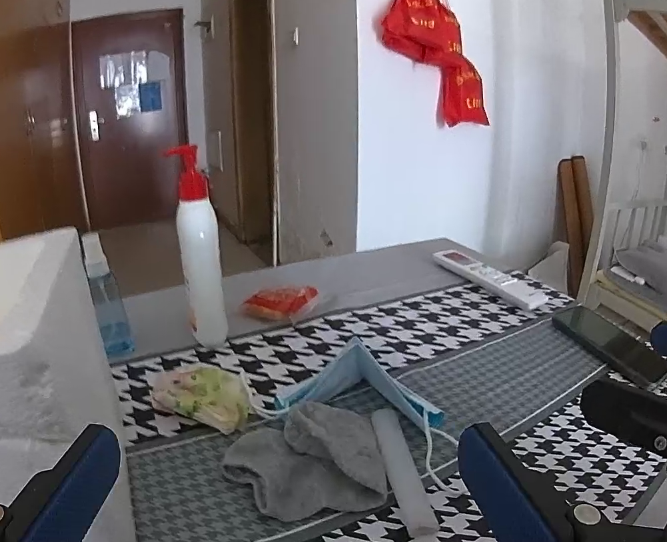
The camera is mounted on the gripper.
depth of the crumpled grey fabric cloth at (310, 466)
=> 0.26 metres
I want the depth gap: how far behind point (34, 201) is point (237, 235)?
=> 1.56 metres
Please tell me whether point (254, 253) or point (608, 375) is farther from the camera.
=> Point (254, 253)
depth of point (508, 135)
=> 1.76 metres
How far are the crumpled grey fabric cloth at (310, 466) and point (254, 253) from each other?
=> 2.60 metres
How long would a straight line from point (316, 14) to point (237, 235) be?
=> 1.90 metres
distance camera point (503, 337)
=> 0.43 metres
